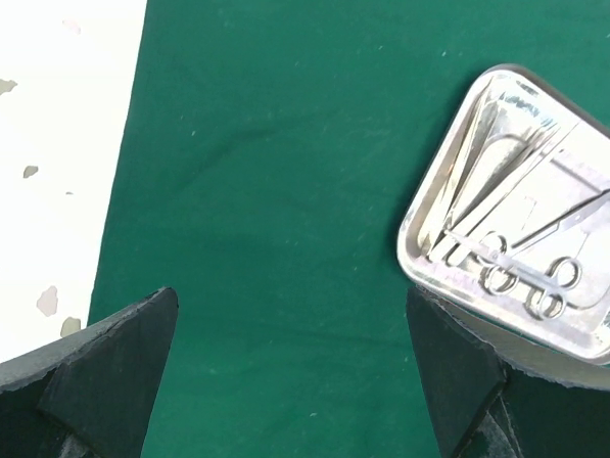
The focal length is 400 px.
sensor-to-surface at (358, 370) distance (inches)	11.4
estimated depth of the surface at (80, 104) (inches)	8.9
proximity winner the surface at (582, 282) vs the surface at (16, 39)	surface at (16, 39)
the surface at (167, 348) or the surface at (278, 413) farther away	surface at (278, 413)
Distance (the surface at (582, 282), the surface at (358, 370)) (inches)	7.9
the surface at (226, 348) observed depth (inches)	10.5
